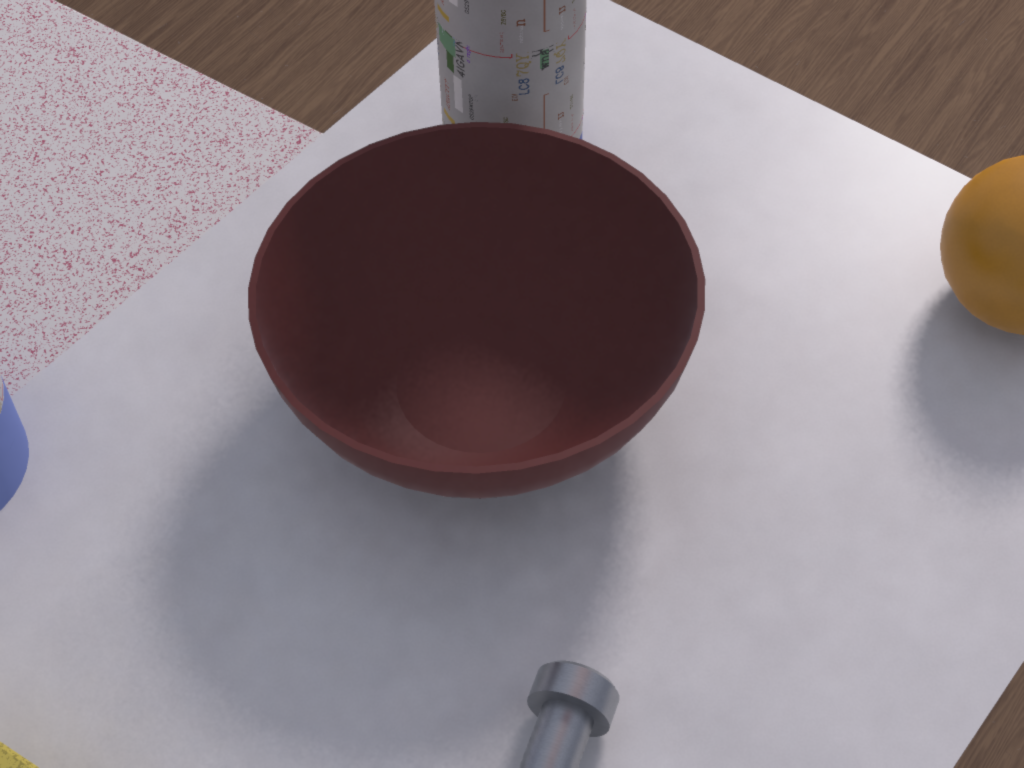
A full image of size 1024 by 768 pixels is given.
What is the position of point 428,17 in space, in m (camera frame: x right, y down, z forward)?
(-0.097, -0.425, 1.910)

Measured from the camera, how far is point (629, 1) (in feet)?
6.306

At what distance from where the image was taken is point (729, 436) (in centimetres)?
67.4

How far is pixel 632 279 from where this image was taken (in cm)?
68.5

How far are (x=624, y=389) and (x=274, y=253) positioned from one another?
0.495 ft

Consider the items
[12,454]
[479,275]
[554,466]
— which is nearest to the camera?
[554,466]

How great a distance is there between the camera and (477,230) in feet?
2.333

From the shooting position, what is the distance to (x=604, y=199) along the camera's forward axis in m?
0.688

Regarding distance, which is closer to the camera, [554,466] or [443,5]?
[554,466]

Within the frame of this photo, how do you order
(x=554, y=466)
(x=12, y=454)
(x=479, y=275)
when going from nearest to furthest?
(x=554, y=466), (x=12, y=454), (x=479, y=275)

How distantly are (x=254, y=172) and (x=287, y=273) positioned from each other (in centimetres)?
12.0

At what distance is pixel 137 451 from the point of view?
674mm

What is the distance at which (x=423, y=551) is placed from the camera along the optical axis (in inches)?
25.33

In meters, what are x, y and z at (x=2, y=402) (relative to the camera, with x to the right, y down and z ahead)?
(-0.198, 0.007, 0.639)

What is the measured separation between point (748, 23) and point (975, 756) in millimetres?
909

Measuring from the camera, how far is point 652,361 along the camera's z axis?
662mm

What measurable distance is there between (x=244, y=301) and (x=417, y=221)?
85 millimetres

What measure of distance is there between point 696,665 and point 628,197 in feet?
0.637

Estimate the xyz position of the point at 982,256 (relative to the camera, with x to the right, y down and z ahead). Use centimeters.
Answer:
(19.0, -5.1, 66.4)

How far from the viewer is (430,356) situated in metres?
0.696

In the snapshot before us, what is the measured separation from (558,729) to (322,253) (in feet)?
0.748

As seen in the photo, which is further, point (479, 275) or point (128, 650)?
point (479, 275)

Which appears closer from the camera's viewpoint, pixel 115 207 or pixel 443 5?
pixel 443 5
